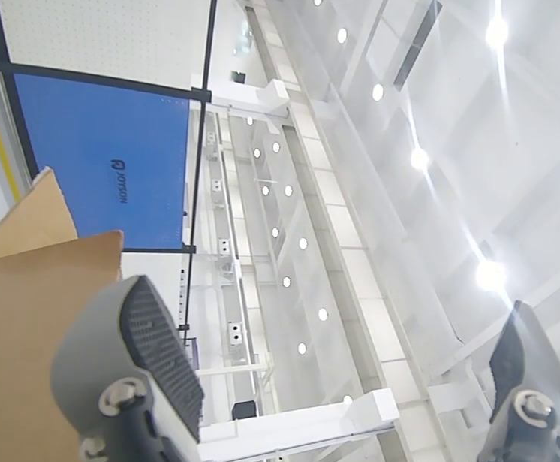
Q: Find the depth of the point at x=338, y=97.
A. 1860 centimeters
B. 4085 centimeters
C. 386 centimeters
D. 847 centimeters
A: D. 847 centimeters
Q: Give the 3D distance separating the point at x=436, y=459 and the point at x=386, y=270.
A. 214 centimeters
B. 361 centimeters
C. 127 centimeters
D. 608 centimeters
A: B. 361 centimeters
Q: From the camera's point of view, how much farther is the point at x=436, y=459 than the point at x=158, y=241?
A. 490 centimeters
B. 109 centimeters
C. 231 centimeters
D. 52 centimeters
A: C. 231 centimeters
Q: What distance separates the point at x=275, y=381 from the camera?
A. 337 centimeters
B. 779 centimeters
C. 512 centimeters
A: B. 779 centimeters
Q: Estimate the distance between the camera and the point at x=386, y=270.
A. 689 centimeters
B. 332 centimeters
C. 160 centimeters
D. 1428 centimeters
A: A. 689 centimeters
